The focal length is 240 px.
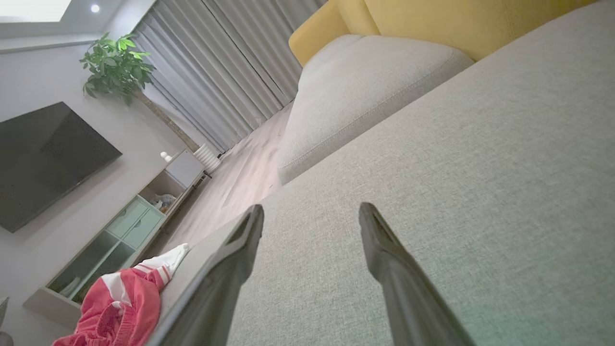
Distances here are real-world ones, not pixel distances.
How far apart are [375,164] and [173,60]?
4.05 metres

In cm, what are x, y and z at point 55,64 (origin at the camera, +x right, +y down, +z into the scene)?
(-267.5, -136.3, 236.0)

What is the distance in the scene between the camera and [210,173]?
3.36m

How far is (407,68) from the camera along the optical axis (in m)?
0.57

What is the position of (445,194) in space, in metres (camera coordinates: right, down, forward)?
(0.115, 0.002, 0.198)

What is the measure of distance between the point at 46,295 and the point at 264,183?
1.53 metres

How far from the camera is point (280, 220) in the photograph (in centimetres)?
33.5

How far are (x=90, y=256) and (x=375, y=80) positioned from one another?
2385 mm

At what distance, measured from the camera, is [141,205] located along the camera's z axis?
213.7 cm

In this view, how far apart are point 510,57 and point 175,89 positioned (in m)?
4.16

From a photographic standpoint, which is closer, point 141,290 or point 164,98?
point 141,290

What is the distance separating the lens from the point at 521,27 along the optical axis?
0.41 metres

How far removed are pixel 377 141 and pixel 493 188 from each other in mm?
183

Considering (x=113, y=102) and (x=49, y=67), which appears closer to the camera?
(x=49, y=67)

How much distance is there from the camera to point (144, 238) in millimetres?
2032

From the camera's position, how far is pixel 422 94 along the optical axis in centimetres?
53.4

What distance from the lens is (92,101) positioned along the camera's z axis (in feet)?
8.36

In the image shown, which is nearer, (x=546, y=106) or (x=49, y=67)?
(x=546, y=106)

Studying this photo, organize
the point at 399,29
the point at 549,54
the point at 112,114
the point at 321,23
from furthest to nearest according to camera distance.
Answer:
the point at 112,114, the point at 321,23, the point at 399,29, the point at 549,54

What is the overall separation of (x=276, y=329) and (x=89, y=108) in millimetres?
3427

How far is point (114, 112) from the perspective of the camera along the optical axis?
272.3 centimetres

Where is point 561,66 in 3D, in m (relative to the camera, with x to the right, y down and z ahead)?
(0.258, -0.128, 0.225)

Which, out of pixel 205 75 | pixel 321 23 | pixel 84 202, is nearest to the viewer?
pixel 84 202
